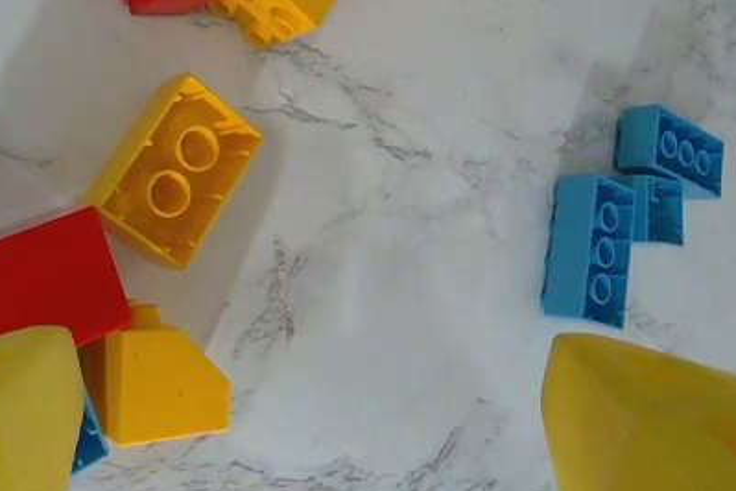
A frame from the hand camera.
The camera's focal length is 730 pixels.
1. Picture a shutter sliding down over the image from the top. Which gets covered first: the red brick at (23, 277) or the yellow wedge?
the red brick
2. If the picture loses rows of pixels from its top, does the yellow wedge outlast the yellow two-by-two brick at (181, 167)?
yes
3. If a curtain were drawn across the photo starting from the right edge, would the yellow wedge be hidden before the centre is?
no
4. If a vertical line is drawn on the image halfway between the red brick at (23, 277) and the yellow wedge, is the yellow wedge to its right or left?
right
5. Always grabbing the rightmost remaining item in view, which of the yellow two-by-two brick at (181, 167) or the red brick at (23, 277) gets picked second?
the red brick
